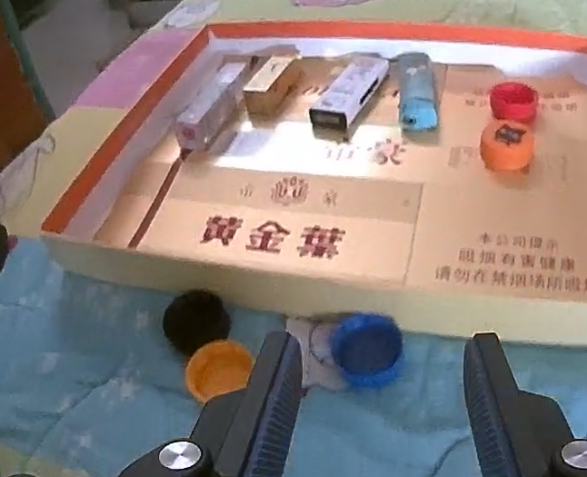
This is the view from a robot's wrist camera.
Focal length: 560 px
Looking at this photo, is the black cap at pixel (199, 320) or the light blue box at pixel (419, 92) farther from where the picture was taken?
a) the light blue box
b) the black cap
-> a
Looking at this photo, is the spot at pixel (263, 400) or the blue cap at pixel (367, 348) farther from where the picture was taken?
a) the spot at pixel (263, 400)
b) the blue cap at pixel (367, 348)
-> b
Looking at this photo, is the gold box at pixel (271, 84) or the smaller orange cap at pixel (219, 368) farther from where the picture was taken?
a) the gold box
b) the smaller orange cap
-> a
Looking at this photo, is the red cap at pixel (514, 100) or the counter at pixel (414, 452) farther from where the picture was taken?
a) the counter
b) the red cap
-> b
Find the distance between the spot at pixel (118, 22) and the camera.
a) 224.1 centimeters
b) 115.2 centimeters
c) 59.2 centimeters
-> a
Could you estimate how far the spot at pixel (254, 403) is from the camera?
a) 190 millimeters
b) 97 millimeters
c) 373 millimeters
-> b
